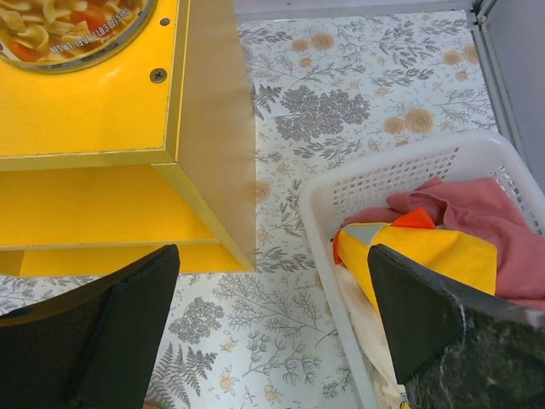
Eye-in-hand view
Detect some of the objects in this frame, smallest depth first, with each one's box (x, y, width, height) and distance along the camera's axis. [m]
soup can: [0, 0, 158, 72]; 0.131 m
yellow wooden shelf: [0, 0, 255, 276]; 0.136 m
yellow cloth: [336, 223, 160, 89]; 0.332 m
cream cloth: [335, 266, 73, 143]; 0.334 m
dusty red cloth: [343, 177, 202, 133]; 0.405 m
white plastic basket: [300, 130, 245, 279]; 0.417 m

